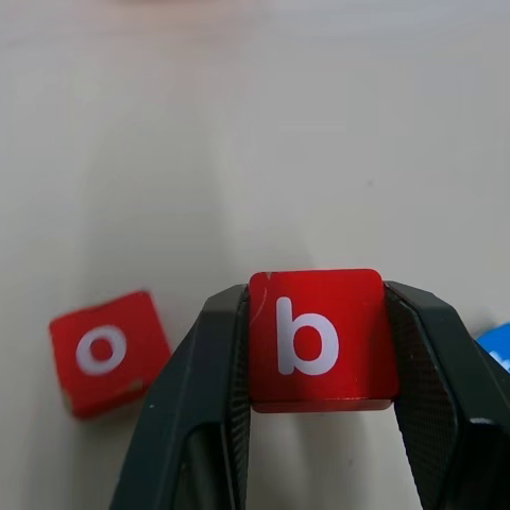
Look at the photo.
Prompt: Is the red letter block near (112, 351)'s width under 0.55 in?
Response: No

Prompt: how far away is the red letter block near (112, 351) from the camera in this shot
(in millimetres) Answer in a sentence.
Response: In camera coordinates, the red letter block near (112, 351) has a depth of 117 mm.

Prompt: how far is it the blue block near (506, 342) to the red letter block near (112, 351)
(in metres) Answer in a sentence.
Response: The blue block near (506, 342) and the red letter block near (112, 351) sit about 0.115 m from each other.

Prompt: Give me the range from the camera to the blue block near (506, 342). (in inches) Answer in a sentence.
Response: The distance from the camera to the blue block near (506, 342) is 4.9 in.

